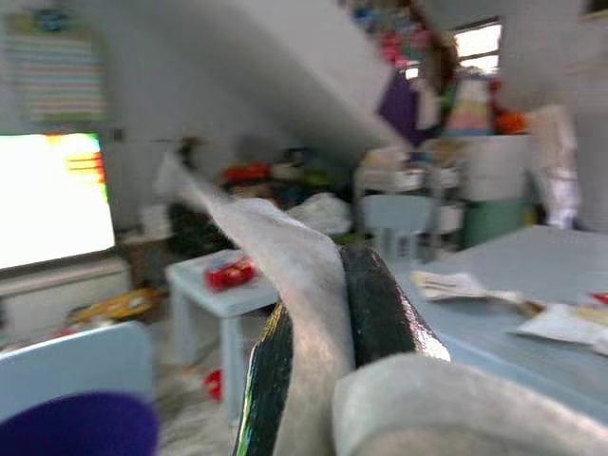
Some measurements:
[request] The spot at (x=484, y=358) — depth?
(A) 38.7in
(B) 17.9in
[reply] B
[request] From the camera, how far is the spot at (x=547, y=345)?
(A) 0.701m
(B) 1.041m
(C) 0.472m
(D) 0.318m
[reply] C
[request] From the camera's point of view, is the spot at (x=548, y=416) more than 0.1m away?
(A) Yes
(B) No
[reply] B
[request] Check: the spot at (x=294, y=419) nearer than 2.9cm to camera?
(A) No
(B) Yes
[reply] A
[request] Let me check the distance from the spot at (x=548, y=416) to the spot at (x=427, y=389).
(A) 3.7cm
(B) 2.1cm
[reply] B
